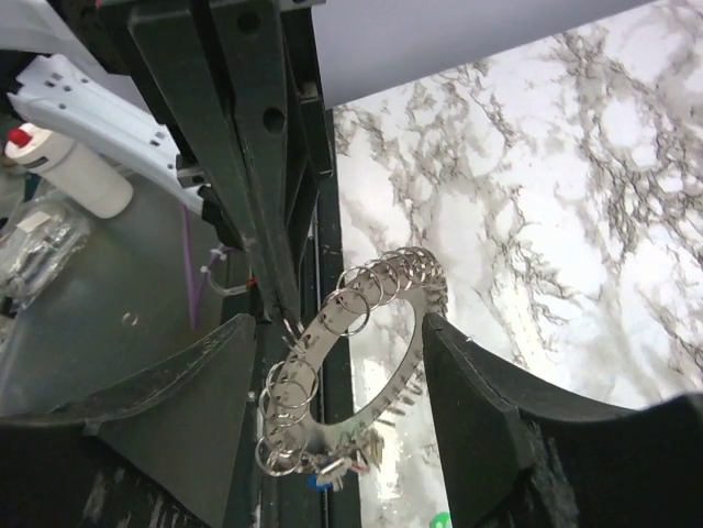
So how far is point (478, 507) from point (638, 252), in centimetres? 42.2 centimetres
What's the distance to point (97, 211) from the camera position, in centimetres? 70.5 centimetres
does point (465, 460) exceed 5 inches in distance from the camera Nope
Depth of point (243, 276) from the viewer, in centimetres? 56.1 centimetres
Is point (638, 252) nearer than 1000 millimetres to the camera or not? Yep
